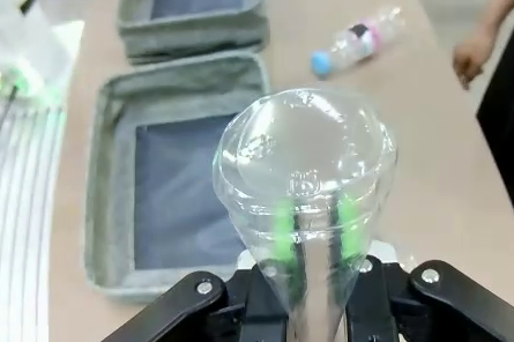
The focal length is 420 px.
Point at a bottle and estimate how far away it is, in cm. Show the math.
Location: (357, 43)
Edges: (349, 28), (366, 58)
Apparent span = √((366 - 349)² + (58 - 28)²) = 34 px
Actual span ≈ 5.1 cm
Depth = focal length × actual span / apparent span = 420 × 5.1 / 34 = 63.0 cm
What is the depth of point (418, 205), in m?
0.499
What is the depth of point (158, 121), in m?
0.558
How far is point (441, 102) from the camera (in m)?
0.589
